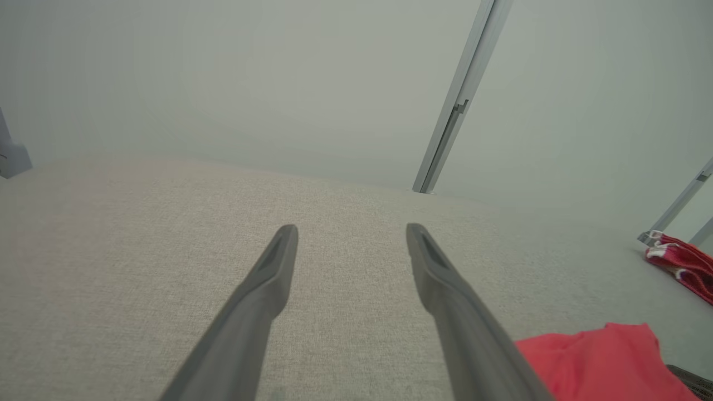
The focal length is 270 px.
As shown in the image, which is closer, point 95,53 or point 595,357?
point 595,357

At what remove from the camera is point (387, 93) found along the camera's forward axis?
64.9 centimetres

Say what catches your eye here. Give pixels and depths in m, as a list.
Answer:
- post (454, 106): 0.698 m
- garment (596, 357): 0.184 m

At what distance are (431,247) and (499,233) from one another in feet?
1.128

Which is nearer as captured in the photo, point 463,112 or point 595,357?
point 595,357

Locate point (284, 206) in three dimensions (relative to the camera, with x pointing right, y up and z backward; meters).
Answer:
(-0.082, -0.014, -0.330)

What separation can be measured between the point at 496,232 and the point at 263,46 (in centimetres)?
55.9

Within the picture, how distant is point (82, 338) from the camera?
15.9 cm

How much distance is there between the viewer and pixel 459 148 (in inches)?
30.07

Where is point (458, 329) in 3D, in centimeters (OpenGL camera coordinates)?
(2.5, -3.2, -6.6)

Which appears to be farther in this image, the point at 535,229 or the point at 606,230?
the point at 606,230

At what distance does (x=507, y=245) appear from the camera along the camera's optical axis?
0.358 metres

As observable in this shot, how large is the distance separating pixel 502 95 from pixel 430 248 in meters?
0.753

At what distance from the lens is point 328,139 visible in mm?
685

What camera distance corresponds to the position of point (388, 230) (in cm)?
32.5

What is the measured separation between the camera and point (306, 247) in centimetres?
26.9

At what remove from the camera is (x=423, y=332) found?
213 mm

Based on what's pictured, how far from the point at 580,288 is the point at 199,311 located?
0.390 meters
